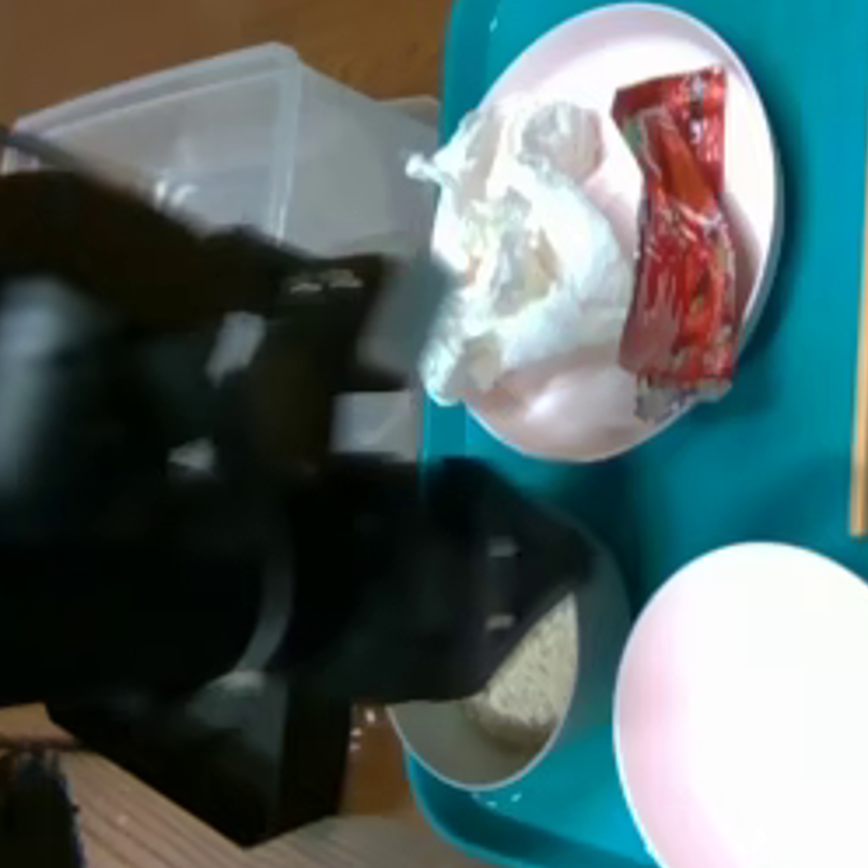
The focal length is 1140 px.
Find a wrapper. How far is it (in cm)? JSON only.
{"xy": [680, 229], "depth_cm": 41.9}
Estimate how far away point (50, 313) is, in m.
0.22
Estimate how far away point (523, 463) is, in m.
0.50
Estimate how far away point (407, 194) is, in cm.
52.6
